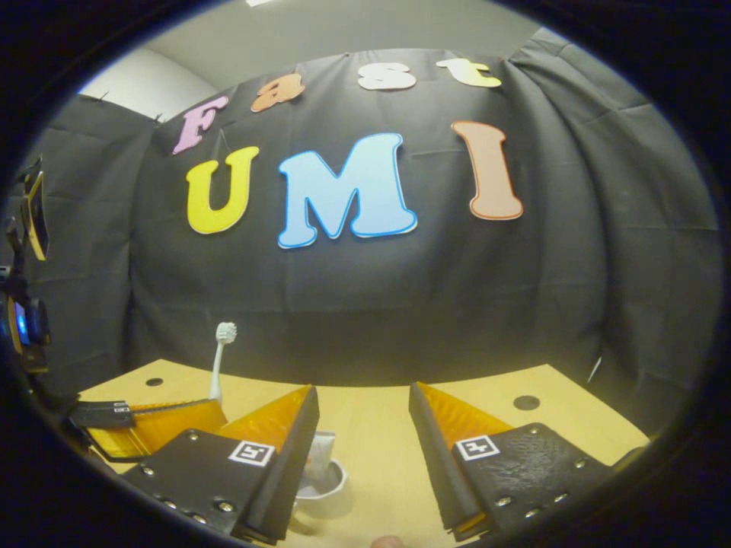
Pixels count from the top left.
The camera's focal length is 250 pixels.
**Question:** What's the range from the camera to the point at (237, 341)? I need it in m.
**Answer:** around 0.609m

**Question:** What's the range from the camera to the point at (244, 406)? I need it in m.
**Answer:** around 0.379m

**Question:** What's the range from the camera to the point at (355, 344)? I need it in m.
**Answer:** around 0.573m

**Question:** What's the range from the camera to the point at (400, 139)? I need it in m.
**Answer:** around 0.548m

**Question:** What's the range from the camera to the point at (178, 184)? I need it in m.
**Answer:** around 0.639m

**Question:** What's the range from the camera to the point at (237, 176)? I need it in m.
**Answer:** around 0.618m

